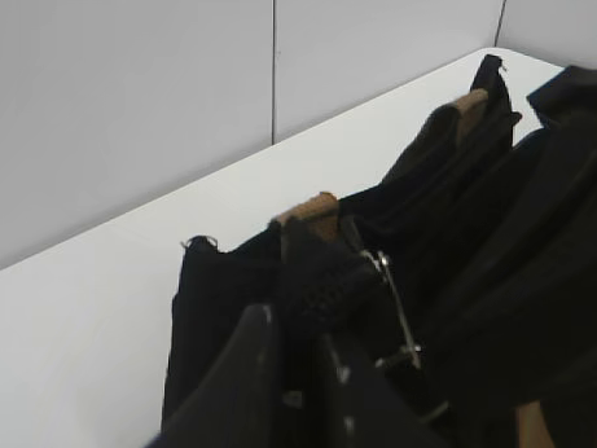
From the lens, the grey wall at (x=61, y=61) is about 42.8 centimetres away.
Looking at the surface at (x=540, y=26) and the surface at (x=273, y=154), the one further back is the surface at (x=540, y=26).
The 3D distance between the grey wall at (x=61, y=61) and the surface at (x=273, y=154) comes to 21.9 centimetres.
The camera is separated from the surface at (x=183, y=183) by 56.6 centimetres.
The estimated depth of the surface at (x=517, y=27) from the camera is 80.7 centimetres.
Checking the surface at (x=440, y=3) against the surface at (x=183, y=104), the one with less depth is the surface at (x=183, y=104).
